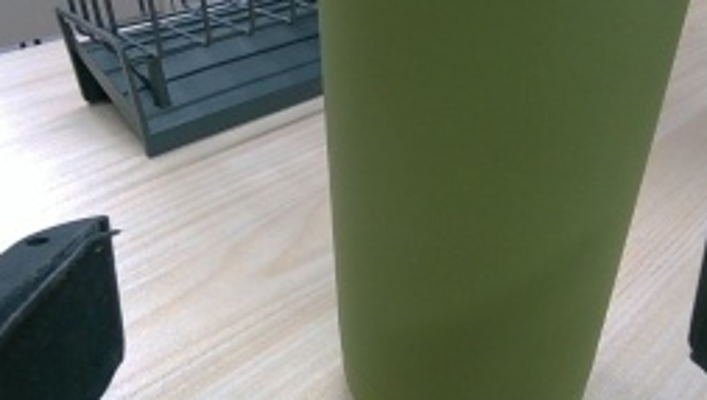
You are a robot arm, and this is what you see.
Please determine how far apart point x=526, y=342 and point x=118, y=116 are. Give it in centimeters.
=> 29.8 cm
What's the range from the camera to point x=526, y=342? Give it in centimeters.
=> 12.8 cm
Give me the depth of point x=60, y=365. Give it in centimeters.
=> 7.3 cm
Distance of point x=353, y=317 relative to point x=60, y=174? Give it in centimeters.
=> 21.2 cm
Work out how far point x=60, y=365 is from point x=445, y=339. Give it in centimeters.
=> 7.9 cm
Point x=118, y=116 is less than 50 cm from camera, true?
=> Yes
Tell me which of point x=353, y=317 and point x=60, y=174 is more distant from the lens.
=> Point x=60, y=174
